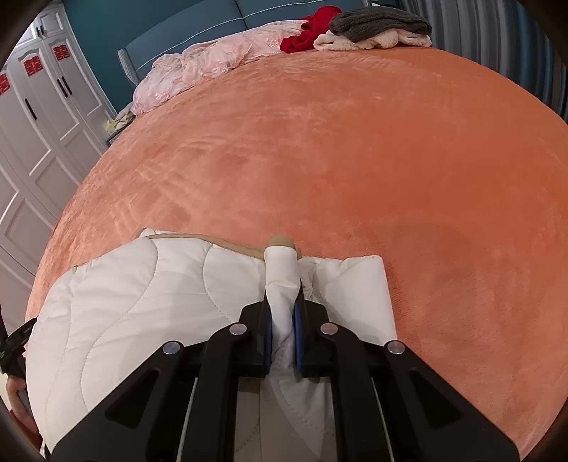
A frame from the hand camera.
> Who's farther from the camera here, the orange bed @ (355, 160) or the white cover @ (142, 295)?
orange bed
